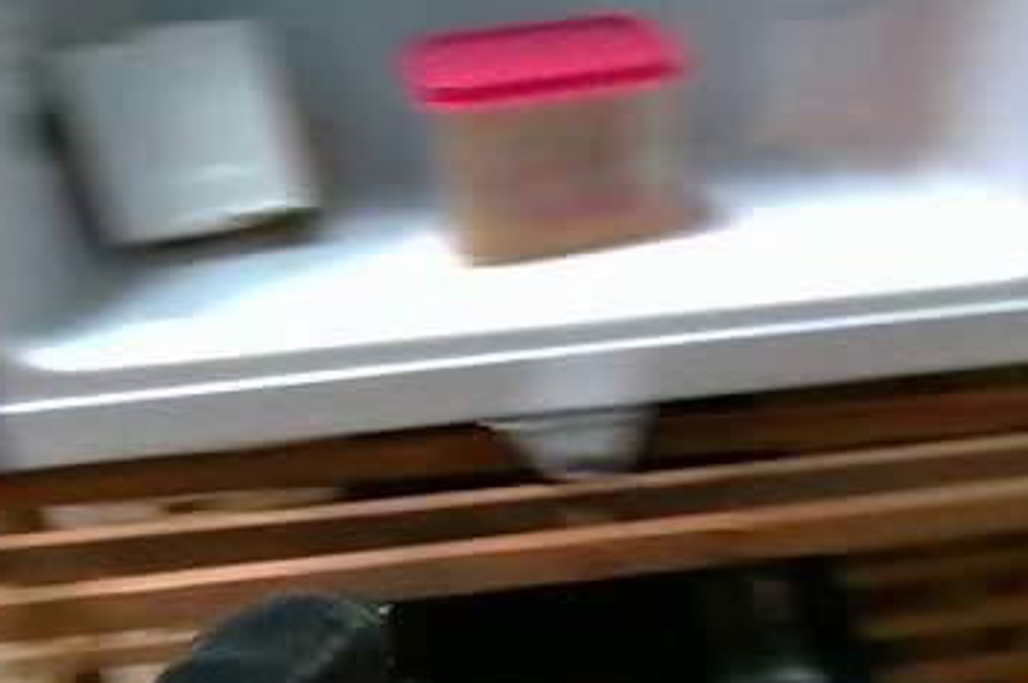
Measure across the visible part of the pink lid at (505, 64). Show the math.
Real span ≈ 9.9 cm
Opposite edges: (405, 77), (674, 44)
Span in the image = √((674 − 405)² + (77 − 44)²) = 271 px
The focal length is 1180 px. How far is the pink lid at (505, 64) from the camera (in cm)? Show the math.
Depth = focal length × real span ÷ span in the image = 1180 × 9.9 ÷ 271 = 43.1 cm
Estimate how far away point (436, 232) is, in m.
0.49
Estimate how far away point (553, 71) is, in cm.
41.9
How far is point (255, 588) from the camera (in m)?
0.37
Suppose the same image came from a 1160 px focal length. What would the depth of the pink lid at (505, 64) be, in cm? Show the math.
Depth = focal length × real span ÷ span in the image = 1160 × 9.9 ÷ 271 = 42.4 cm
